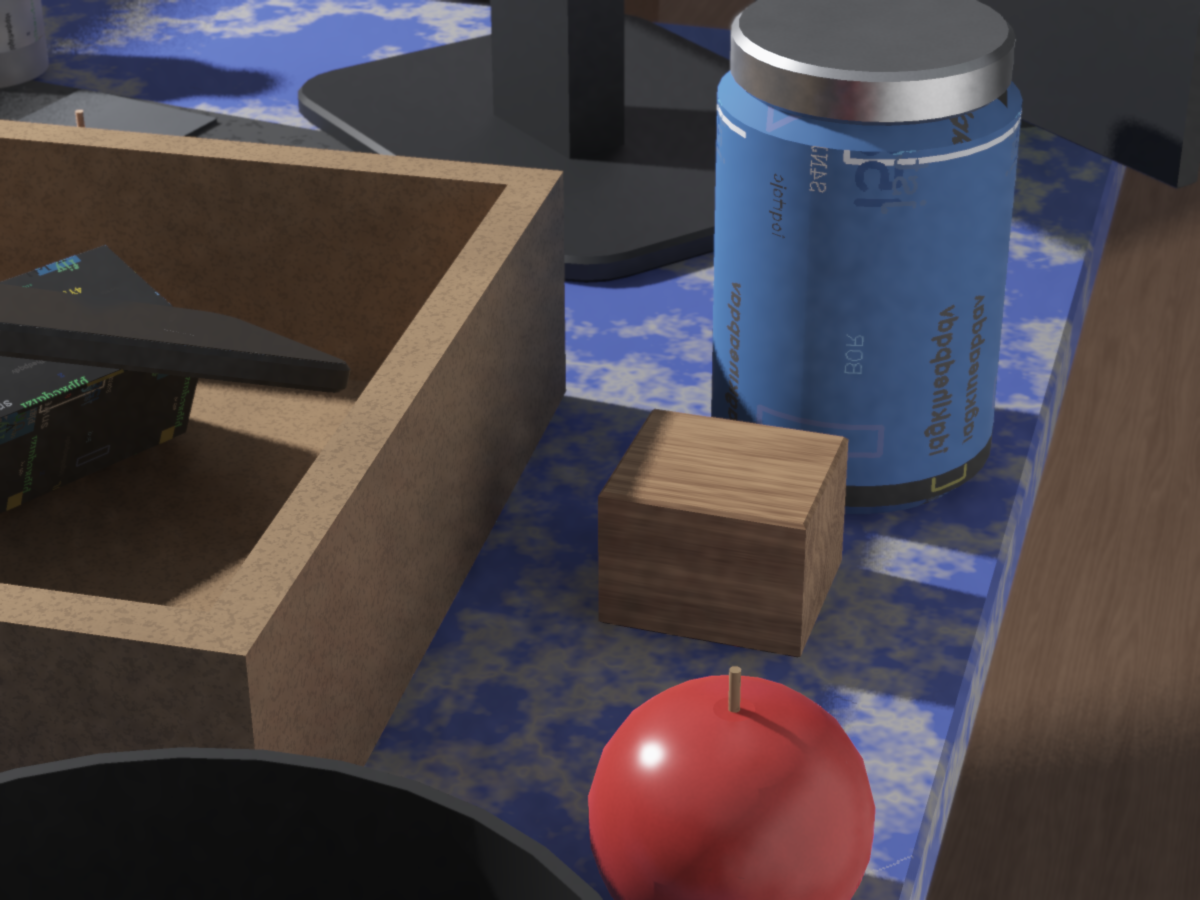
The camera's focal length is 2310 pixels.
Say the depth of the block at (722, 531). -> Around 592 millimeters.
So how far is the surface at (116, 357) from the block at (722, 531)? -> Around 159 millimeters.
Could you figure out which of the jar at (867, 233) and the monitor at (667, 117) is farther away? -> The monitor.
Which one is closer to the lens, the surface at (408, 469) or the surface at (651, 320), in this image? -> The surface at (408, 469).
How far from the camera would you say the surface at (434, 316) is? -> Around 608 millimeters.
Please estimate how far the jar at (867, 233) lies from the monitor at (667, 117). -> Around 304 millimeters.
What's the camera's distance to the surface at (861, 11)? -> Around 640 millimeters.
